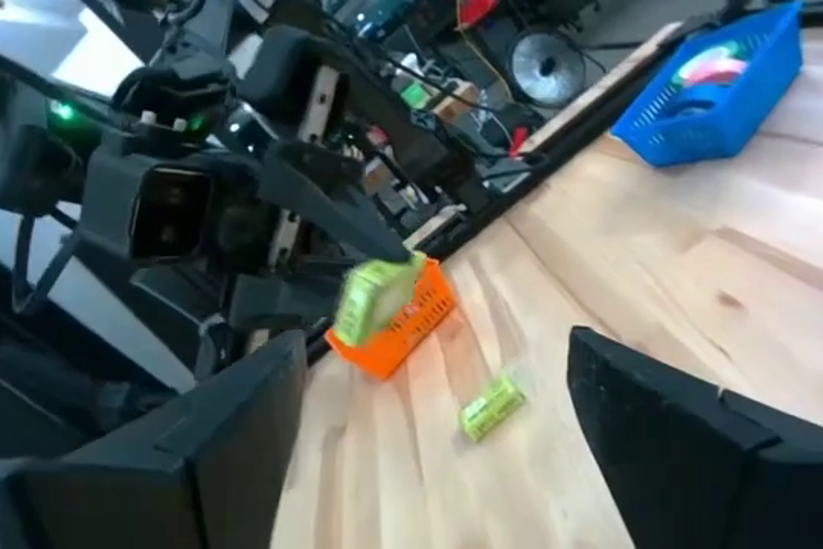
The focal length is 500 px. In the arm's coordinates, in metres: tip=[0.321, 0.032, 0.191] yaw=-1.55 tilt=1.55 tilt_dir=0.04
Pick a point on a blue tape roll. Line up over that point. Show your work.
Blue tape roll: pixel (698, 98)
Where the gripper would land: below the image
Gap right in the image ≈ 0.204 m
Gap up in the image ≈ 0.351 m
Image right, in the arm's axes = (cos(yaw), sin(yaw)) = (cos(-1.55), sin(-1.55)) = (0.021, -1.000)
Image up, in the arm's axes = (-sin(yaw), cos(yaw)) = (1.000, 0.021)
Move = gap right × image right + gap up × image up = 0.204 × (0.021, -1.000) + 0.351 × (1.000, 0.021) = (0.355, -0.197) m
Goal = tip + move = (0.321, 0.032) + (0.355, -0.197) = (0.676, -0.165) m
Length of the move = √(0.355² + (-0.197)²) = 0.406 m
Lined up already (within 0.02 m)? 0.406 ≥ 0.02, so no
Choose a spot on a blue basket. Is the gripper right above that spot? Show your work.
Blue basket: pixel (674, 139)
Where the gripper would land: below the image
Gap right in the image ≈ 0.175 m
Gap up in the image ≈ 0.365 m
Image right, in the arm's axes = (cos(yaw), sin(yaw)) = (cos(-1.55), sin(-1.55)) = (0.021, -1.000)
Image up, in the arm's axes = (-sin(yaw), cos(yaw)) = (1.000, 0.021)
Move = gap right × image right + gap up × image up = 0.175 × (0.021, -1.000) + 0.365 × (1.000, 0.021) = (0.369, -0.167) m
Goal = tip + move = (0.321, 0.032) + (0.369, -0.167) = (0.690, -0.135) m
Length of the move = √(0.369² + (-0.167)²) = 0.405 m
Lined up (within 0.02 m)? 0.405 ≥ 0.02, so no
